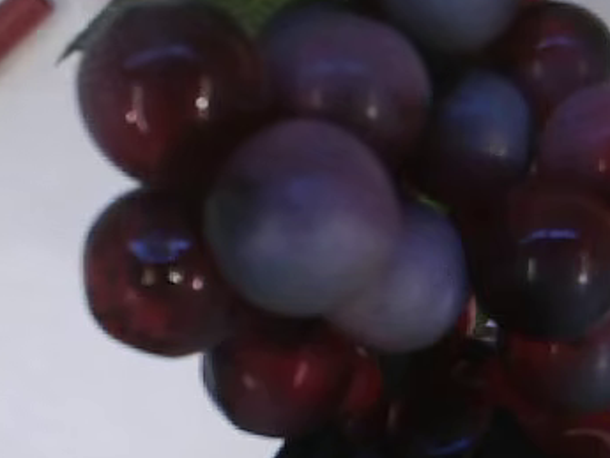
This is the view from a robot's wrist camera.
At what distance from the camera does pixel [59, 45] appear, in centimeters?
30.3 cm
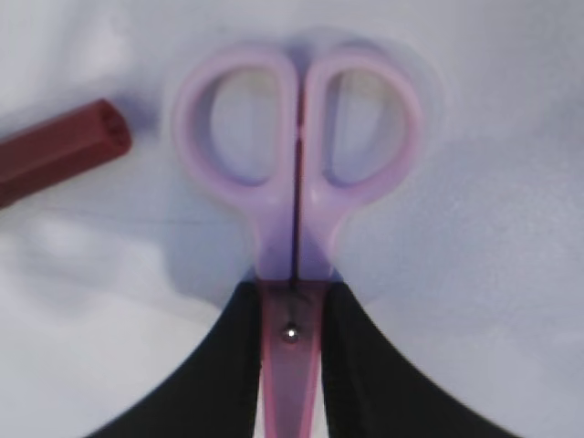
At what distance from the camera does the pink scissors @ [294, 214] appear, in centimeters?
10.5 cm
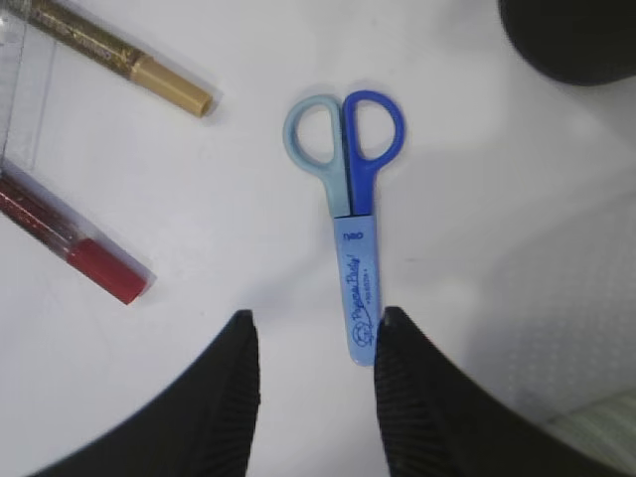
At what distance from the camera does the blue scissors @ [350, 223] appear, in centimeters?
21.5 cm
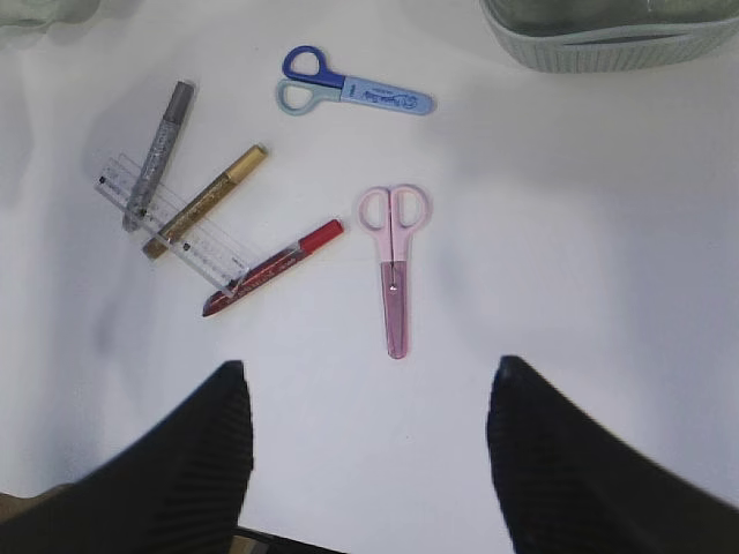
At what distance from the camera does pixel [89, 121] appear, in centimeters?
50.2 cm
